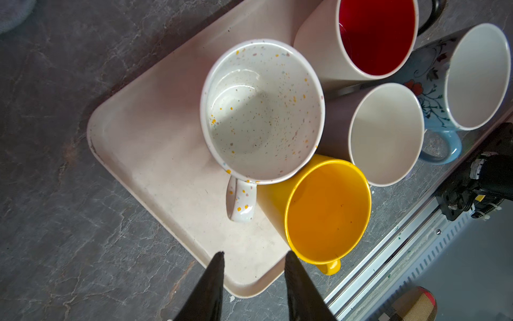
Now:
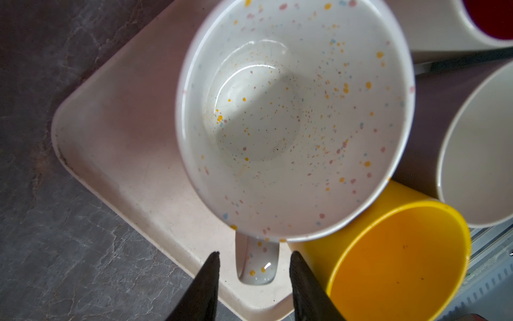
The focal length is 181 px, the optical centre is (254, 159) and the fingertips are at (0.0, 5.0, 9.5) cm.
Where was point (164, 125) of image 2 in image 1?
[171, 125]
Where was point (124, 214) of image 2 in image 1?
[136, 194]
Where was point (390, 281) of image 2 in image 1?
[333, 229]
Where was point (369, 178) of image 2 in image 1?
[307, 148]
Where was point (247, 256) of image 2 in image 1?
[235, 198]
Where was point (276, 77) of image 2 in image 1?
[254, 94]
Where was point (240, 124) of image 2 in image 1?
[228, 126]
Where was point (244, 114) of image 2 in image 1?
[231, 119]
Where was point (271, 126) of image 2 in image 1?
[251, 128]
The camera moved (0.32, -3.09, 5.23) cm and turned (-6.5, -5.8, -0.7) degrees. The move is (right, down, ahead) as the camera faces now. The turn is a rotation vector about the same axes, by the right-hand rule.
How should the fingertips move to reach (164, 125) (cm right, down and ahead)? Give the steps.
In image 1: (171, 125)
Lens distortion: small
Corrected for the turn = (171, 125) rotated by (6.5, 5.8, 0.7) degrees = (191, 104)
Shift in x = 191 − 164 = 27 px
Pixels from centre = 191 − 254 = -63 px
Depth = (focal length × move right − pixels from centre × move ahead) ÷ shift = (181 × 0.32 − (-63) × 5.23) ÷ 27 = (57.92 − (-329.49)) ÷ 27 = 387.41 ÷ 27 = 14.3 cm
Right of the camera ≈ -7.1 cm
Down from the camera ≈ -2.5 cm
Offset = (right, down, depth) − fingertips = (-7.1, -2.5, 14.3) − (0.0, 5.0, 9.5) = (-7.1, -7.5, 4.8) cm
If I closed now, would that point be between the fingertips? no
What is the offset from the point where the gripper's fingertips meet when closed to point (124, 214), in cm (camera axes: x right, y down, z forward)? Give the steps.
In image 1: (136, 194)
Lens distortion: small
Corrected for the turn = (136, 194) rotated by (6.5, 5.8, 0.7) degrees = (162, 170)
Shift in y = 170 − 214 = -44 px
Pixels from centre = 170 − 159 = 11 px
Depth = (focal length × move down − pixels from centre × move ahead) ÷ shift = (181 × (-3.09) − 11 × 5.23) ÷ (-44) = (-559.29 − 57.53) ÷ (-44) = -616.82 ÷ (-44) = 14.0 cm
Right of the camera ≈ -10.1 cm
Down from the camera ≈ 4.0 cm
Offset = (right, down, depth) − fingertips = (-10.1, 4.0, 14.0) − (0.0, 5.0, 9.5) = (-10.1, -1.0, 4.5) cm
If I closed now, would that point be between the fingertips? no
